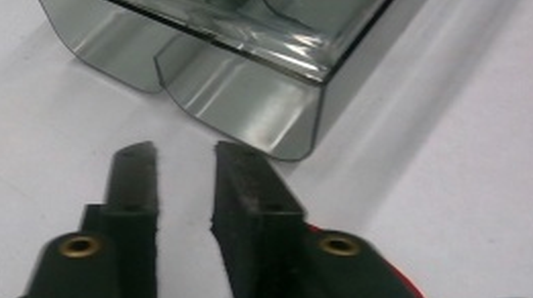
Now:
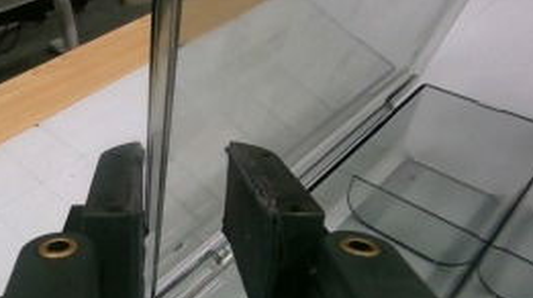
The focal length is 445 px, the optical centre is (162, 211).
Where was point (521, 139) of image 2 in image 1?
out of view
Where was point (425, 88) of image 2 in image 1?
out of view
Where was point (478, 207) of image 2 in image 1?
out of view
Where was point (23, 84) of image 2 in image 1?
out of view
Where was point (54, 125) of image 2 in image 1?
out of view
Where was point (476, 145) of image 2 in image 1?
out of view
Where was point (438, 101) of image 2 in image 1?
out of view
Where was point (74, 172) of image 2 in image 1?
out of view
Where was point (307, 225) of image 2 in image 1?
on the gripper
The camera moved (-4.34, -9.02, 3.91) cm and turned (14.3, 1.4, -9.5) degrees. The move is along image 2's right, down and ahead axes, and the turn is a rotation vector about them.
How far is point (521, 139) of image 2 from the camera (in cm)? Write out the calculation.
Match in image 1: out of view, so can't triangulate
Depth by eye: about 19.7 cm
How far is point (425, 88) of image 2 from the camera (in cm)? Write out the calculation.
Match in image 1: out of view, so can't triangulate
Depth by eye: about 21.5 cm
